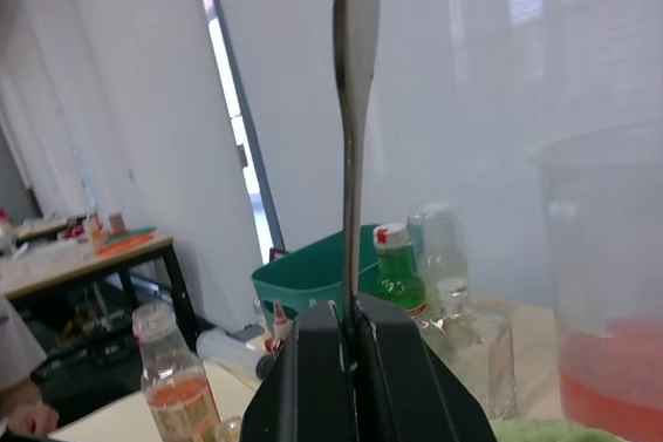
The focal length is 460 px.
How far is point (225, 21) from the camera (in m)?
1.317
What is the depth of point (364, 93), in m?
0.075
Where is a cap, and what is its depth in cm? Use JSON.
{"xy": [390, 235], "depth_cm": 52.0}
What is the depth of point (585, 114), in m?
0.643
